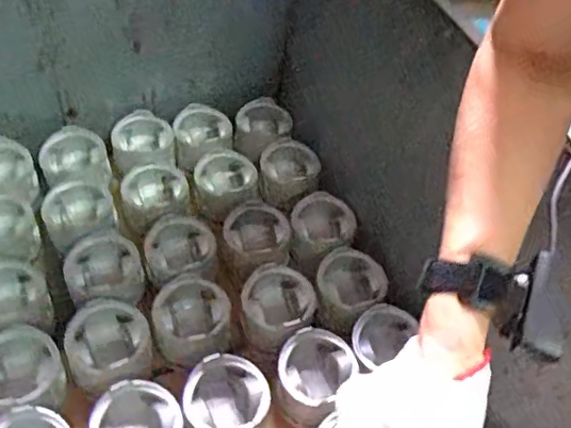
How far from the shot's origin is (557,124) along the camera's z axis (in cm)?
40.1

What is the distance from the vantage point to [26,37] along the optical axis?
92.9cm

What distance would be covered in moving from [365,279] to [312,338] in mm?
143

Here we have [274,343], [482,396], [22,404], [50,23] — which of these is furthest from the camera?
[50,23]

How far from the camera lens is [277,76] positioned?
1131 millimetres

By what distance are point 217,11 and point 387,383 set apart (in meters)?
0.778

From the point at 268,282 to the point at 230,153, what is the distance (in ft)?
0.832

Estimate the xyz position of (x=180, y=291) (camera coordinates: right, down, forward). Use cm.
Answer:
(-14.7, 10.9, 86.1)

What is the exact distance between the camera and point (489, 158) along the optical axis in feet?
1.280

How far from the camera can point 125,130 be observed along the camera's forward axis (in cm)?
104.6

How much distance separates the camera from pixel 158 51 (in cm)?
103.2

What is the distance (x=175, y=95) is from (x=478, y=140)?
788 millimetres

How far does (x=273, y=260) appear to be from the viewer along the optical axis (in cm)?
91.3

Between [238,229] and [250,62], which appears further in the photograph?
[250,62]

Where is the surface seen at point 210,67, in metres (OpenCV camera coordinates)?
(-0.133, -0.260, 1.082)

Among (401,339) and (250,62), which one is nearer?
(401,339)

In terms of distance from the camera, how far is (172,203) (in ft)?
3.068

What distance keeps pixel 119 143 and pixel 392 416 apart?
0.785 meters

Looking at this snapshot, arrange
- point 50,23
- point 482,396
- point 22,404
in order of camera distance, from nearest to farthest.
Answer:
point 482,396 < point 22,404 < point 50,23

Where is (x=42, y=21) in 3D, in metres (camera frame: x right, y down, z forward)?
(-0.359, -0.284, 0.915)

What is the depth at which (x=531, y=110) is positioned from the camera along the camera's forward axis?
0.388 metres

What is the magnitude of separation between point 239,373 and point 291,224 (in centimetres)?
25.0

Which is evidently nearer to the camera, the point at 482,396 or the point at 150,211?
the point at 482,396
